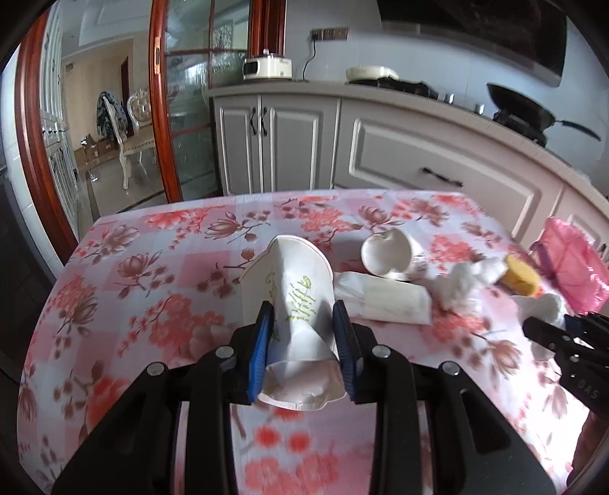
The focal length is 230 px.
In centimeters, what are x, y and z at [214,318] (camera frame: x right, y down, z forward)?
(-8.0, 6.1, 19.4)

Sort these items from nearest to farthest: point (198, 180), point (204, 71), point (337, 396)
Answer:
point (337, 396), point (204, 71), point (198, 180)

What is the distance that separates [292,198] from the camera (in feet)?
1.21

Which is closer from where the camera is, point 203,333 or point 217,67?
point 203,333

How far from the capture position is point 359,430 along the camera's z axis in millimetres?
124

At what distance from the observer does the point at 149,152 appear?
2.46m

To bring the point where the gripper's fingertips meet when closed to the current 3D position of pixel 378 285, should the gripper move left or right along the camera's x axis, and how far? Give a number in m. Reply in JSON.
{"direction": "right", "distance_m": 0.067}

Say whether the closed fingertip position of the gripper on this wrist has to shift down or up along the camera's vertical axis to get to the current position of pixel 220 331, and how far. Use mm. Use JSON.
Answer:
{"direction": "down", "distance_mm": 35}

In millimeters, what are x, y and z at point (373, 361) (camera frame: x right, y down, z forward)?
(24, 39, 72)

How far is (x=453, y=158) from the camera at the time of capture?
51.5 cm

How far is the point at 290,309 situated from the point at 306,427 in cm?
9.9

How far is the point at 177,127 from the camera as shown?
1078mm

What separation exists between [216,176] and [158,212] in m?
1.22

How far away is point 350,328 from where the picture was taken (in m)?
0.09

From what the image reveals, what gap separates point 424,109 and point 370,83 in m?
0.39

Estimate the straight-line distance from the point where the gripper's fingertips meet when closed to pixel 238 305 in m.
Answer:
0.10

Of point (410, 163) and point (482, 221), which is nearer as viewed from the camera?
point (482, 221)

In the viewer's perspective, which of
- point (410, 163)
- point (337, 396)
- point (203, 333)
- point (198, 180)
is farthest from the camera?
point (198, 180)

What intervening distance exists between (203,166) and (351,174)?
107.8 centimetres

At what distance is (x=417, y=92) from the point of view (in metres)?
0.61

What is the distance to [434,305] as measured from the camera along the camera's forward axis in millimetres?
211

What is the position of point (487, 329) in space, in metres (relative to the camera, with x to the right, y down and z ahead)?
(0.195, 0.084, 0.182)

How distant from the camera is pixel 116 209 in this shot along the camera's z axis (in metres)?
1.65

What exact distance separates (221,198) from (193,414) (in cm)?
36.2

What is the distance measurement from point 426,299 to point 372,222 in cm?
16.1

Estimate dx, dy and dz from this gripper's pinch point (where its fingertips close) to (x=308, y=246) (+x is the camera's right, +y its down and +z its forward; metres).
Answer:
(0.003, -0.037, 0.018)

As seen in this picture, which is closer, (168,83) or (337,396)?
(337,396)
